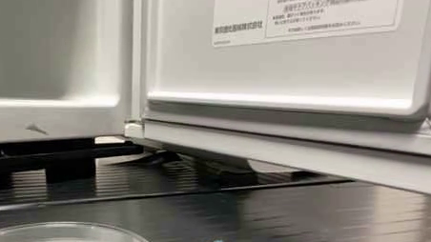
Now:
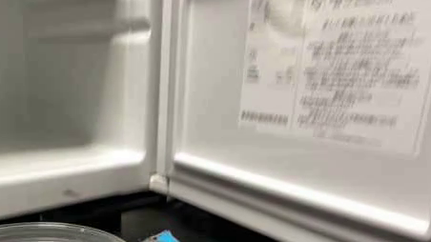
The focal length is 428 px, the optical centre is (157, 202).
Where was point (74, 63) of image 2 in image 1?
[47, 11]
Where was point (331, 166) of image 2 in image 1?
[308, 63]
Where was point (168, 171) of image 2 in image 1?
[143, 114]
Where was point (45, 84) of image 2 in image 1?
[19, 39]
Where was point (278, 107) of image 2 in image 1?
[252, 13]
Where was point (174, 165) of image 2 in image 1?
[149, 103]
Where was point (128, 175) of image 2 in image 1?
[101, 117]
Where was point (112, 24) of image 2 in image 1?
out of view
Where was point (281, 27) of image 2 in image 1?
out of view
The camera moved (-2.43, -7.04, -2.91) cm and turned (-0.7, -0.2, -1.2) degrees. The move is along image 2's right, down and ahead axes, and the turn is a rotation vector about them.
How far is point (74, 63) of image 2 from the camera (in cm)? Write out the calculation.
In image 1: (47, 11)
Lens distortion: small
Without the rotation = (47, 11) rotated by (0.7, 0.2, 1.2) degrees = (52, 3)
Parallax in y = 3 - 63 = -60 px
Pixels from centre = 3 - 202 = -199 px
Depth = (focal length × move down - pixels from centre × move ahead) / parallax = (428 × (-7.04) - (-199) × (-2.91)) / (-60) = (-3013.12 - 579.09) / (-60) = -3592.21 / (-60) = 59.9 cm
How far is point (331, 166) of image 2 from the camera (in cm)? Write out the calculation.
In image 1: (308, 63)
Lens distortion: small
Without the rotation = (308, 63) rotated by (0.7, 0.2, 1.2) degrees = (313, 60)
Parallax in y = 60 - 166 = -106 px
Pixels from centre = 60 - 202 = -142 px
Depth = (focal length × move down - pixels from centre × move ahead) / parallax = (428 × (-7.04) - (-142) × (-2.91)) / (-106) = (-3013.12 - 413.22) / (-106) = -3426.34 / (-106) = 32.3 cm
